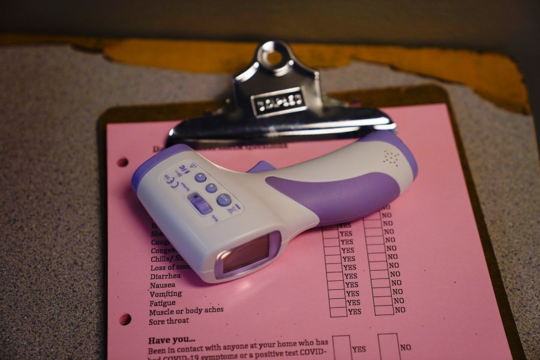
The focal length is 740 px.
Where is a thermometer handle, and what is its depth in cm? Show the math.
Position in the image: (349, 178)
Opposite edges: (283, 194), (415, 161)
Apparent size = sqrt((415 - 283)^2 + (194 - 161)^2) = 136 px
Physical size: about 7.4 cm
Depth = focal length * physical size / apparent size = 740 * 7.4 / 136 = 40.3 cm
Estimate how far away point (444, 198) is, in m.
0.42
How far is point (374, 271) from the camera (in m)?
0.40
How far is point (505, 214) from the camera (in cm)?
42.8
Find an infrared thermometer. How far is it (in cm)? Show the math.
Position in the image: (266, 200)
Opposite edges: (155, 221), (417, 171)
Apparent size = sqrt((417 - 155)^2 + (221 - 171)^2) = 267 px
Physical size: about 14.0 cm
Depth = focal length * physical size / apparent size = 740 * 14.0 / 267 = 38.8 cm
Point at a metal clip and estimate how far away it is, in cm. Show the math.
Position in the image: (277, 107)
Opposite edges: (171, 129), (383, 113)
Apparent size = sqrt((383 - 171)^2 + (129 - 113)^2) = 213 px
Physical size: about 12.7 cm
Depth = focal length * physical size / apparent size = 740 * 12.7 / 213 = 44.1 cm
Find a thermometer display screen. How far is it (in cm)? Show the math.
Position in the image: (248, 255)
Opposite edges: (215, 272), (281, 239)
Apparent size = sqrt((281 - 215)^2 + (272 - 239)^2) = 74 px
Physical size: about 3.8 cm
Depth = focal length * physical size / apparent size = 740 * 3.8 / 74 = 38.0 cm
